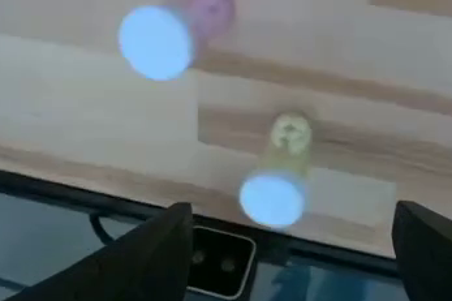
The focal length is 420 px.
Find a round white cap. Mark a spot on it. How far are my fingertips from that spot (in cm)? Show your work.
Where the fingertips would meet: pixel (294, 219), depth ≈ 10.9 cm
Round white cap: pixel (155, 37), depth ≈ 13.9 cm
Ahead = object depth - fingertip depth = 13.9 - 10.9 = 3.0 cm
Right of the fingertips ≈ -4.3 cm
Down from the fingertips ≈ -5.5 cm
Distance = √(ahead² + right² + down²) = √(3.0² + (-4.3)² + (-5.5)²) = 7.6 cm
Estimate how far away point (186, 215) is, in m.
0.10
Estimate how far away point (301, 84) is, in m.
0.20
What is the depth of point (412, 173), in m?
0.22
